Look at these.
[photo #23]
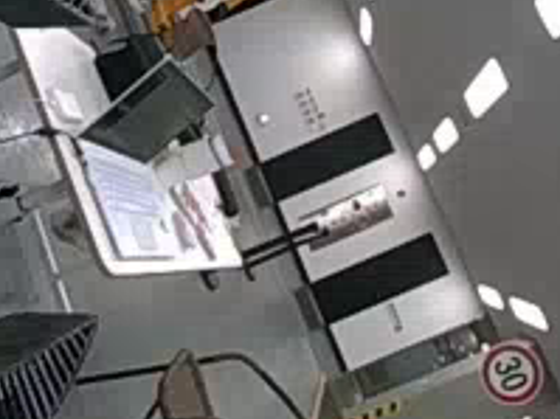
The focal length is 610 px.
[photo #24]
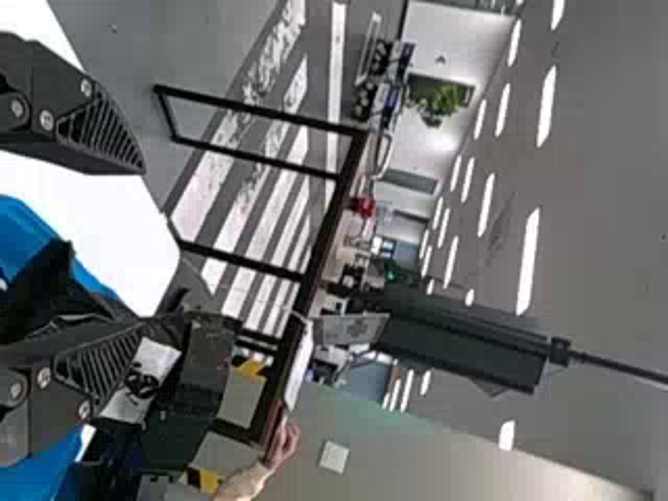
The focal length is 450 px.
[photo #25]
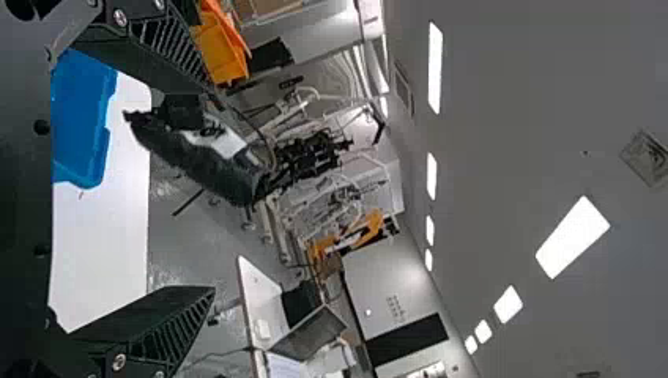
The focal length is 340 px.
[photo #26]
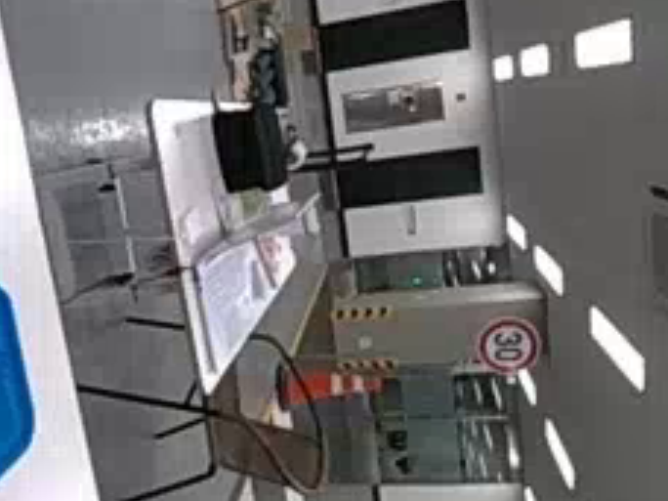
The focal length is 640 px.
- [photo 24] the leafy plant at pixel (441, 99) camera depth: 29 ft
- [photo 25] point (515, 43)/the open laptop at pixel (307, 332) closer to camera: the open laptop at pixel (307, 332)
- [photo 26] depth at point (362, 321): 28 ft
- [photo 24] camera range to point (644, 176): 11 ft
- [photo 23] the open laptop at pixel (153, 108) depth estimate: 4 ft
